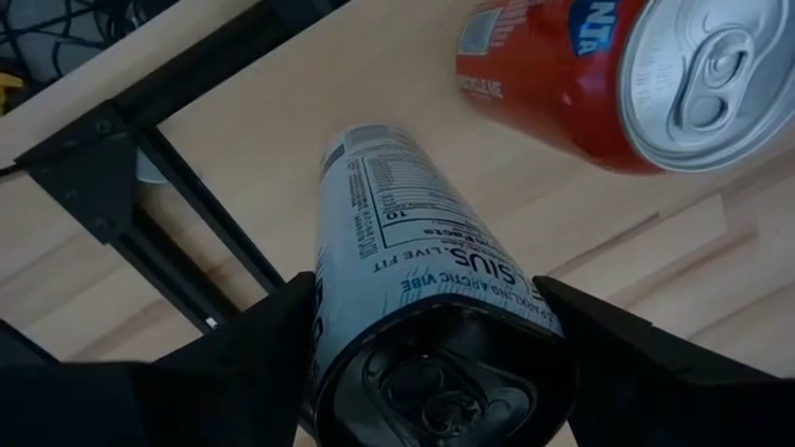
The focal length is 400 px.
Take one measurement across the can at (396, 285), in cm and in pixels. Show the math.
True span ≈ 4.9 cm
Edges: (317, 285), (534, 285)
Apparent span = 534 - 317 = 217 px
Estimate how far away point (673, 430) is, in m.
0.061
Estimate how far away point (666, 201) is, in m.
0.303
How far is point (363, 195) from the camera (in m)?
0.115
